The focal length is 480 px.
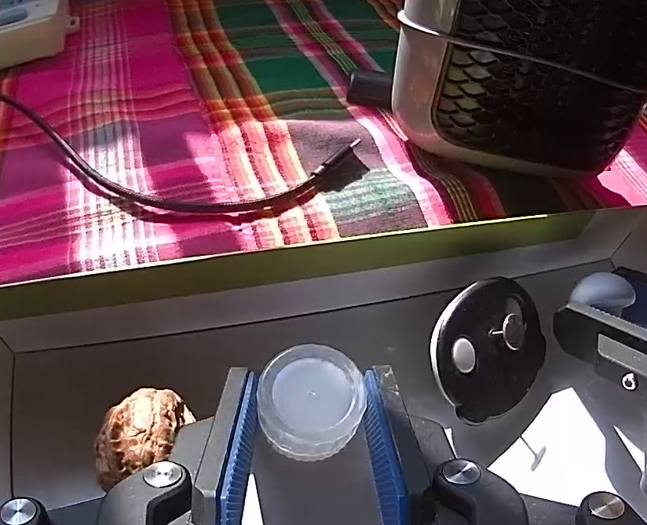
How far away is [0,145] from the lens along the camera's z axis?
184mm

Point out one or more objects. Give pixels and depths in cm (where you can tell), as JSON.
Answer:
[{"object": "pink-and-green plaid tablecloth", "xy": [168, 101], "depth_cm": 21.5}, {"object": "black cable", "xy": [184, 206]}, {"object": "clear round plastic lidded jar", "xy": [311, 401]}]

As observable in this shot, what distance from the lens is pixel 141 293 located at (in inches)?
4.82

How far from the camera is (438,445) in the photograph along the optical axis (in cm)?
8.8

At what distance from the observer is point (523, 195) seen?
7.93 inches

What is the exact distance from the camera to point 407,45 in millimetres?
174

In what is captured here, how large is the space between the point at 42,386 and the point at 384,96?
0.197 meters

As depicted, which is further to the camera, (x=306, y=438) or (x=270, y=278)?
(x=270, y=278)

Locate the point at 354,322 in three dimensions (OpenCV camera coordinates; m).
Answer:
(0.010, 0.019, 0.153)

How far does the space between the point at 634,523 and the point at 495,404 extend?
0.246ft

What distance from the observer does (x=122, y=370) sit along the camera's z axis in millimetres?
132

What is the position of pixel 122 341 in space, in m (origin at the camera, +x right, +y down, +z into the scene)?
(-0.061, 0.024, 0.137)

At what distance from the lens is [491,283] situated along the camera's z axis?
139mm

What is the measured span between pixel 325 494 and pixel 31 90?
236 mm

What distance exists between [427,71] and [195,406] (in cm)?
14.3

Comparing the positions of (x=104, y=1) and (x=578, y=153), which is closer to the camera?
(x=578, y=153)

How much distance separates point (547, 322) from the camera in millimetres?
162

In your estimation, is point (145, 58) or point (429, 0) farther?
point (145, 58)
